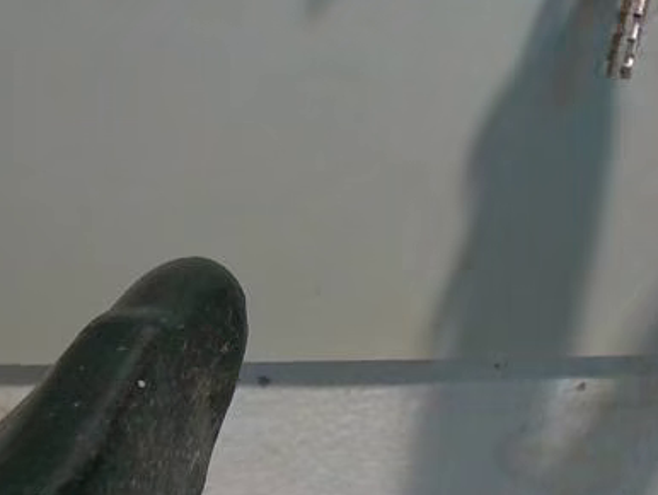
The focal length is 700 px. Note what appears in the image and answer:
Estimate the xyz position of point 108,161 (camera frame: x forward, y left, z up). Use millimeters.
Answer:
(190, 58, 23)

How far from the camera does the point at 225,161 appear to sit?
194 mm

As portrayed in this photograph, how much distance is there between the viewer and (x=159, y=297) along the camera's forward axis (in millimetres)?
85

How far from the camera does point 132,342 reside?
0.073m

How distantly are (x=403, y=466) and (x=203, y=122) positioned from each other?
139mm

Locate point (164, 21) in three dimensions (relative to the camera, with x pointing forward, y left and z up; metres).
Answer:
(0.180, 0.041, 0.057)

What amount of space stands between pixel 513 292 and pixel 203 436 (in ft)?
0.508

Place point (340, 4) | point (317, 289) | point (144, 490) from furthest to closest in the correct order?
point (317, 289)
point (340, 4)
point (144, 490)

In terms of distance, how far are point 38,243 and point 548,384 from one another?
0.559 ft

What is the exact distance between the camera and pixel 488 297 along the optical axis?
0.728ft

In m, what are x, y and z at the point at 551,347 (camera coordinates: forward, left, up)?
(0.234, -0.078, -0.035)

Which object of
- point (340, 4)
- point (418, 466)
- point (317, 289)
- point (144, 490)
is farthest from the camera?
point (418, 466)

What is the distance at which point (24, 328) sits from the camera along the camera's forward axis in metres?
0.206

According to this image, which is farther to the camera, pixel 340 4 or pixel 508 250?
pixel 508 250

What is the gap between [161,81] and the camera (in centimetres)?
18.5

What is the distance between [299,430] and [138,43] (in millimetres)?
130

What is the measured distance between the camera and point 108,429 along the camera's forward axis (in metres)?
0.064

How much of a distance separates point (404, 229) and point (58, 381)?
0.149 meters

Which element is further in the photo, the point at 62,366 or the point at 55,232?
the point at 55,232

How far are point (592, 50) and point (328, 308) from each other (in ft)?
0.364

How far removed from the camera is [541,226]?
21.4 centimetres

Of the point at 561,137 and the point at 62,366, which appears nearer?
the point at 62,366

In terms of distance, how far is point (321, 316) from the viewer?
21.7 cm
